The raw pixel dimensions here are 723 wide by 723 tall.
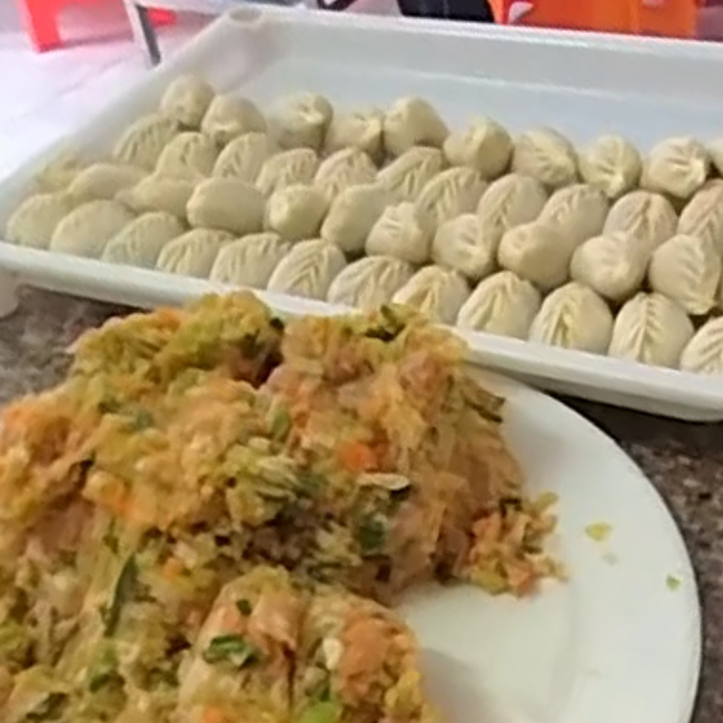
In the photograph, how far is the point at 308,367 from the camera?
1.094ft

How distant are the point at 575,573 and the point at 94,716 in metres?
0.15

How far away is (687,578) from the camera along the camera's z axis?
1.041ft

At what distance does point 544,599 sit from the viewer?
33.7cm

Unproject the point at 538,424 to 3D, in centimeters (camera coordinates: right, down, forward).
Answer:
(6.2, 2.2, 38.4)

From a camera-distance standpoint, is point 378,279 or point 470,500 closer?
point 470,500

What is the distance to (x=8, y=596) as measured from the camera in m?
0.35

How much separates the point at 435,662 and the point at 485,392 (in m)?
0.11

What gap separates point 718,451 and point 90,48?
258.1 cm

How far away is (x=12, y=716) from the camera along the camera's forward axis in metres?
0.31

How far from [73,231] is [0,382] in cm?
7.2

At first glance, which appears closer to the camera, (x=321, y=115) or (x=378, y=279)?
(x=378, y=279)

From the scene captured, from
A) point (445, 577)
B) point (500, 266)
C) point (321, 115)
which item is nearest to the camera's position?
point (445, 577)

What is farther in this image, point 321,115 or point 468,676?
point 321,115

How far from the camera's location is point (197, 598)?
31.3 cm

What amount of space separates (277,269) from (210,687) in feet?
0.65

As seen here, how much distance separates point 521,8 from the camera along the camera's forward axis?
2336 mm

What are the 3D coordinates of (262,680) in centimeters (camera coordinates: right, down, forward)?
(-2.6, 8.4, 29.1)

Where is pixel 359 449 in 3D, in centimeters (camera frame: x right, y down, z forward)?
(0.0, 2.6, 32.3)

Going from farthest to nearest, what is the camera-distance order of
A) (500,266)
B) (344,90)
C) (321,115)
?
(344,90) > (321,115) > (500,266)

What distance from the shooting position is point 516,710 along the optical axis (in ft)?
1.01

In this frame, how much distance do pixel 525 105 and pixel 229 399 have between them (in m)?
0.34

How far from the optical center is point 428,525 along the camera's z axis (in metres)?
0.33
